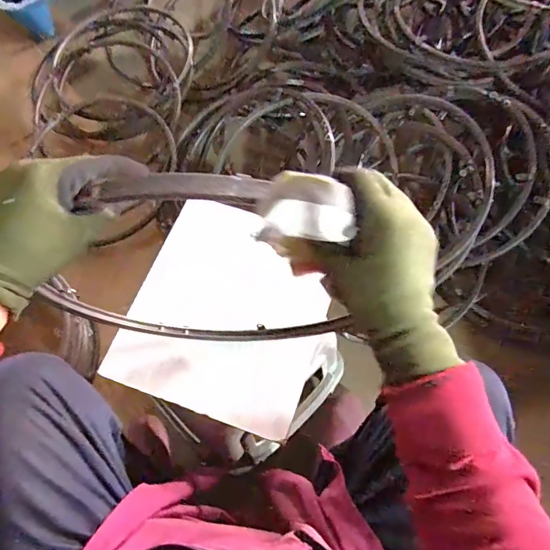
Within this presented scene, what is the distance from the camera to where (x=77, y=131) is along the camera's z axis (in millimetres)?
1222

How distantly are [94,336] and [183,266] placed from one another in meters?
0.329

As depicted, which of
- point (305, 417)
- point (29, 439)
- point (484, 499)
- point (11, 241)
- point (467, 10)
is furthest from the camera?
point (467, 10)

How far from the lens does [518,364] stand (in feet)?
3.266

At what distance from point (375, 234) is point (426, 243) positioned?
0.039m

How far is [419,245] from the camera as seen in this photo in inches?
11.97

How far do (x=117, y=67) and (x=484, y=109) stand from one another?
3.358 feet

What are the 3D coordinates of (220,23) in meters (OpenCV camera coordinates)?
(-0.171, -0.784, 1.384)

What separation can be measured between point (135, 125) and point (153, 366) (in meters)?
0.779

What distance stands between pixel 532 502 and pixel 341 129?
88.7 centimetres

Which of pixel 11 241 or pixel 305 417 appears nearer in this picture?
pixel 11 241

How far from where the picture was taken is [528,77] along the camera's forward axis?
0.991 metres

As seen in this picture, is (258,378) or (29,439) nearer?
(29,439)

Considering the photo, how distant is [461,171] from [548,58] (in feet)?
0.993

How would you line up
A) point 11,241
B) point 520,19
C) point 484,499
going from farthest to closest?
point 520,19
point 11,241
point 484,499

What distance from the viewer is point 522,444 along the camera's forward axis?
100.4cm

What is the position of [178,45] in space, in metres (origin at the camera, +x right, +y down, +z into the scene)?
(-0.284, -0.677, 1.309)

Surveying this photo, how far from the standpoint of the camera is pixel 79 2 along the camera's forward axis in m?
1.332

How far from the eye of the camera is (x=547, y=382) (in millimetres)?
954

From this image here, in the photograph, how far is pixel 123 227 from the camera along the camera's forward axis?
3.321 ft

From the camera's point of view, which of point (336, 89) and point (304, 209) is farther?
point (336, 89)

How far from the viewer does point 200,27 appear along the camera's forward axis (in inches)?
56.18

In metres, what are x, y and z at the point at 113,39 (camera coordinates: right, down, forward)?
(-0.476, -0.694, 1.307)
